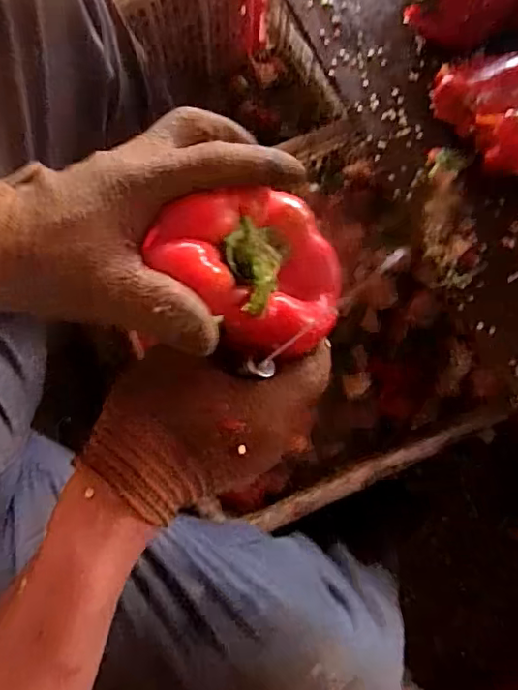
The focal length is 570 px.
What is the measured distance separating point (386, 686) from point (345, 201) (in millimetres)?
455

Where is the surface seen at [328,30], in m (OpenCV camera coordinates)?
(0.069, -0.315, 0.536)

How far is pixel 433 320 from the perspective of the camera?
0.63 m

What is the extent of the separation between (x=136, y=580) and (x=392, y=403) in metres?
0.34

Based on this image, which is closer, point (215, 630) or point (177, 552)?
point (215, 630)

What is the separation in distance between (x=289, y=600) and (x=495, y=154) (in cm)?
38.5

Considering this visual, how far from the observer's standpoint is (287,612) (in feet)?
1.23

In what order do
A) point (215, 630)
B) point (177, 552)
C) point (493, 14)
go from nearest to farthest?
point (215, 630) → point (177, 552) → point (493, 14)

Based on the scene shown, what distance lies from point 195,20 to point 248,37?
8.6 cm

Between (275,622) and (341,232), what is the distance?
40.4cm

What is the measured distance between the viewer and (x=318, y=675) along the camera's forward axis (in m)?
0.35

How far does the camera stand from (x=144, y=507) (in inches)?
10.87

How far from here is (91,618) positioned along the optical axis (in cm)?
28.2

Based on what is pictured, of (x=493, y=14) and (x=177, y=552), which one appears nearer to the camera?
(x=177, y=552)

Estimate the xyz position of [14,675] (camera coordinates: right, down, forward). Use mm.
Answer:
(-113, 148, 274)

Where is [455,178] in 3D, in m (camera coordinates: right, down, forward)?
(0.180, -0.156, 0.512)

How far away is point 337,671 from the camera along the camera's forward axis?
35.1cm

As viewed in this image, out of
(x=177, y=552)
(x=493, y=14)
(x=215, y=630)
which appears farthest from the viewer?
(x=493, y=14)

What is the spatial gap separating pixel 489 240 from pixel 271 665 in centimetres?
38.2

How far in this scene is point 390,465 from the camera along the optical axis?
1.838ft

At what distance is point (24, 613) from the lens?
0.912ft

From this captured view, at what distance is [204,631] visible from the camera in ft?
1.20
